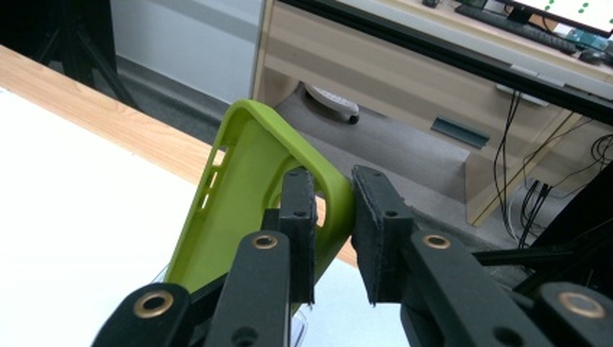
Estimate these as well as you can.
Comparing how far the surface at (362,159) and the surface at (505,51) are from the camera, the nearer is the surface at (505,51).
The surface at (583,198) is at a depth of 92.9 cm.
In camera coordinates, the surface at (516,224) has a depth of 142.6 cm.
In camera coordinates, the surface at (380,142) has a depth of 181.3 cm.
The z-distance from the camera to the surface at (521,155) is 118.6 cm.
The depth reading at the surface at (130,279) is 26.5 cm.
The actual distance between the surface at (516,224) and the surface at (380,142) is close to 77.7 cm.
